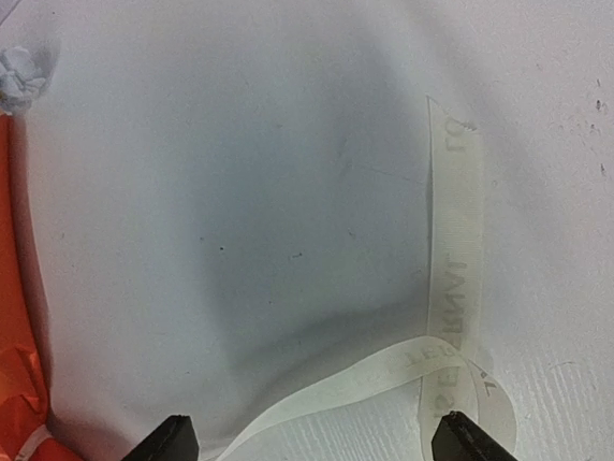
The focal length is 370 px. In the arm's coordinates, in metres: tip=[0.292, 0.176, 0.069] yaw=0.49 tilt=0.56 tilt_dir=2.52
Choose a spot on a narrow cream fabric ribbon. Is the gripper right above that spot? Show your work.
Narrow cream fabric ribbon: at (437, 356)
Going straight down, the gripper lands at: (362, 364)
Error right in the picture: about 0.034 m
Error up in the picture: about 0.004 m
Picture right, in the arm's axes = (cos(yaw), sin(yaw)) = (cos(0.49), sin(0.49)) = (0.882, 0.471)
Picture up, in the arm's axes = (-sin(yaw), cos(yaw)) = (-0.471, 0.882)
Move = error right * picture right + error up * picture up = 0.034 * (0.882, 0.471) + 0.004 * (-0.471, 0.882) = (0.028, 0.020) m
Target = tip + move = (0.292, 0.176) + (0.028, 0.020) = (0.320, 0.196) m
Distance to move = sqrt(0.028^2 + 0.020^2) = 0.034 m
Lined up (within 0.02 m)? 0.034 >= 0.02, so no
